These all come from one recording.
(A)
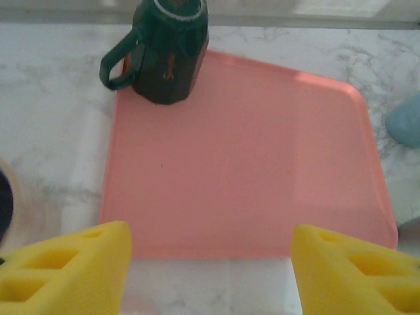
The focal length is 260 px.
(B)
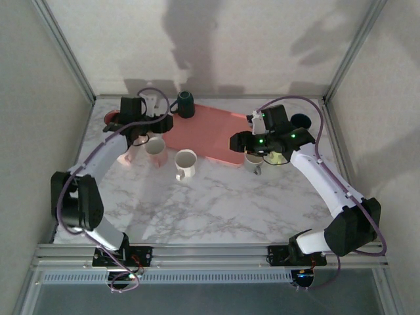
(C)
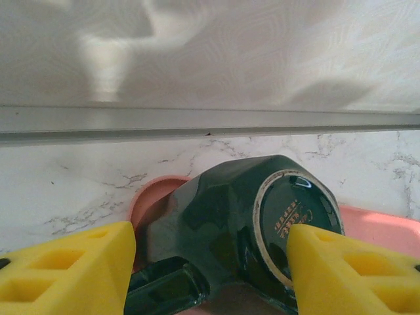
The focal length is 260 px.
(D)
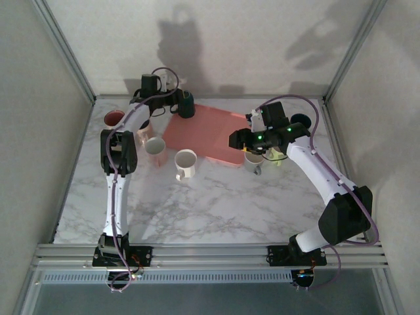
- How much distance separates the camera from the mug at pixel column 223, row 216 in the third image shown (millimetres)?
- 95 mm
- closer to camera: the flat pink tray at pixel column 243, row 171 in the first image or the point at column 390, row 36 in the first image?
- The flat pink tray at pixel column 243, row 171 in the first image
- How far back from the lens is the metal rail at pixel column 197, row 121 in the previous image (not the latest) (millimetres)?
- 252 mm
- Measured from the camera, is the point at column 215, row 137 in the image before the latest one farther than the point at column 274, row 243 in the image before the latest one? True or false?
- True
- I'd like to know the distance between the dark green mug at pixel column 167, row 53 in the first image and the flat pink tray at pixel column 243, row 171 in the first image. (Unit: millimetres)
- 161 mm
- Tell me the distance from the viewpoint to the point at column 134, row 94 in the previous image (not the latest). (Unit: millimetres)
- 212 mm
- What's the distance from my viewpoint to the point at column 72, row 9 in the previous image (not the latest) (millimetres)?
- 127 mm
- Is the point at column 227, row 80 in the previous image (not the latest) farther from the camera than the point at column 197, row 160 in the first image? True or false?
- False
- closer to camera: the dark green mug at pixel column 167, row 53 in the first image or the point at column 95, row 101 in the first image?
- The dark green mug at pixel column 167, row 53 in the first image
